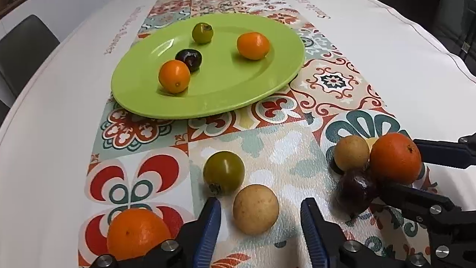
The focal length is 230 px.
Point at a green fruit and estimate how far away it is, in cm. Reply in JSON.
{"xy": [225, 168], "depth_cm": 13.3}
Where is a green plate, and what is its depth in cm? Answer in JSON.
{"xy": [229, 81], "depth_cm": 21.5}
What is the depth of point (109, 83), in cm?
23.5
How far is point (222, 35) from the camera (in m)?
0.276
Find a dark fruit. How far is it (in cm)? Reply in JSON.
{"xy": [189, 56], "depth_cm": 21.1}
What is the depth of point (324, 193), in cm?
14.8
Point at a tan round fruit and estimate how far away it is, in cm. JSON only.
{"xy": [255, 208], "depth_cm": 11.8}
